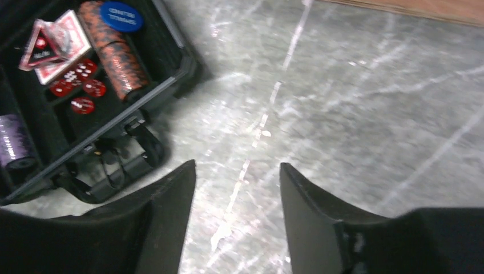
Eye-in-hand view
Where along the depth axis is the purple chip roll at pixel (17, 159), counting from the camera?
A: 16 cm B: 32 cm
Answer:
B
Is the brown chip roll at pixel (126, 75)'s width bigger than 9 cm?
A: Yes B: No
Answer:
B
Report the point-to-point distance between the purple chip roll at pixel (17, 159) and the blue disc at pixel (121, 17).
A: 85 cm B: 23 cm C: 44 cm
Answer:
B
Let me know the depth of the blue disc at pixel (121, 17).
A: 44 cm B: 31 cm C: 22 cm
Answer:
B
